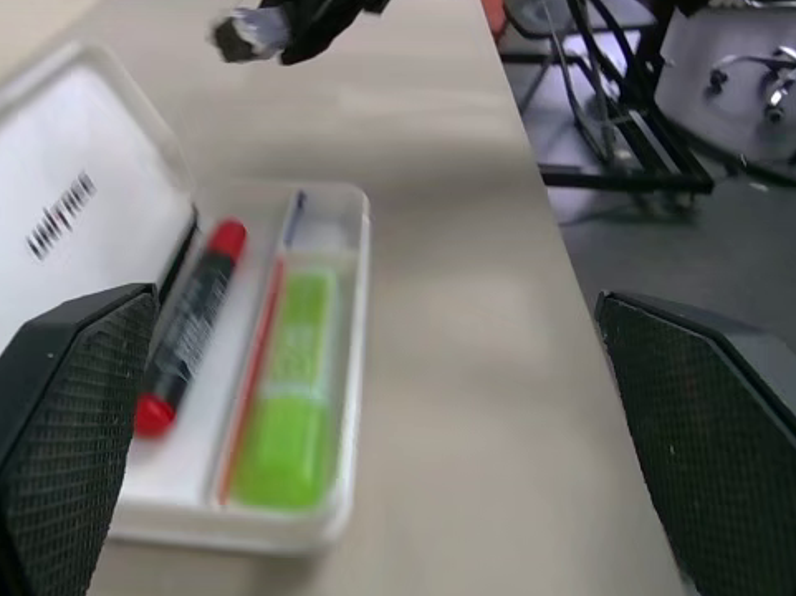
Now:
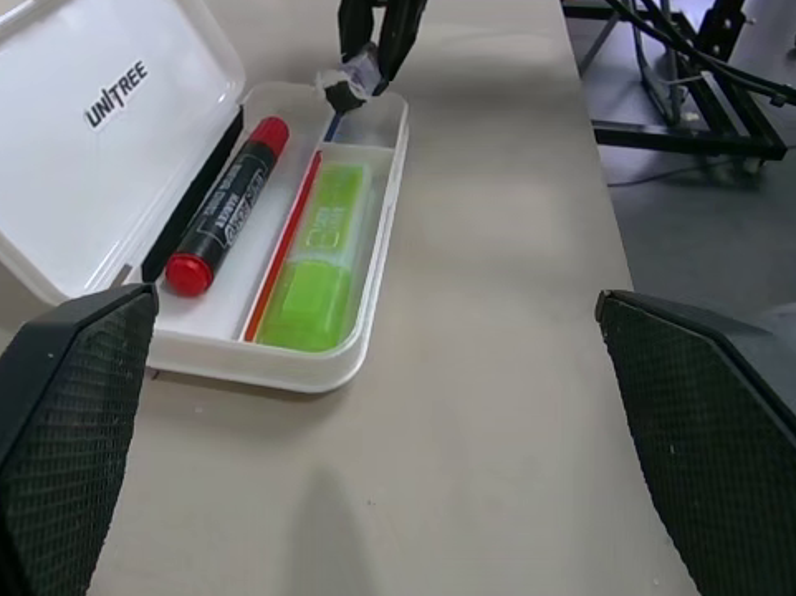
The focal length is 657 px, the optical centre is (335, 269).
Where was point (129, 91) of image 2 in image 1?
[77, 212]
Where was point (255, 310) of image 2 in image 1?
[226, 458]
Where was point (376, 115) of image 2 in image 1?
[335, 211]
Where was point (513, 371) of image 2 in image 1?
[506, 503]
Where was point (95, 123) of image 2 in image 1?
[39, 253]
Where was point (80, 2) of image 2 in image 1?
[17, 122]
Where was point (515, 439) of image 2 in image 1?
[517, 587]
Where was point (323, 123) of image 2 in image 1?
[281, 223]
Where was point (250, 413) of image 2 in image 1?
[228, 579]
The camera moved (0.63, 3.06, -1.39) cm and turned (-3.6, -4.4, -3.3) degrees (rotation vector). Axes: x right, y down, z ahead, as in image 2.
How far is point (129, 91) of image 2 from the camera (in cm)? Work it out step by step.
Match in image 1: (77, 212)
Lens distortion: small
Without the rotation = (77, 212) rotated by (3.6, 4.4, 3.3) degrees = (137, 159)
Shift in y = 159 - 91 = 68 px
Pixels from centre = 159 - 269 = -110 px
Depth = (focal length × move down - pixels from centre × move ahead) / shift = (657 × 3.06 - (-110) × (-1.39)) / 68 = (2010.42 - 152.9) / 68 = 1857.52 / 68 = 27.3 cm
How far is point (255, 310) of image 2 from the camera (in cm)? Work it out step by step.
Match in image 1: (226, 458)
Lens distortion: small
Without the rotation = (226, 458) rotated by (3.6, 4.4, 3.3) degrees = (269, 407)
Shift in y = 407 - 310 = 97 px
Pixels from centre = 407 - 269 = 138 px
Depth = (focal length × move down - pixels from centre × move ahead) / shift = (657 × 3.06 - 138 × (-1.39)) / 97 = (2010.42 - (-191.82)) / 97 = 2202.24 / 97 = 22.7 cm
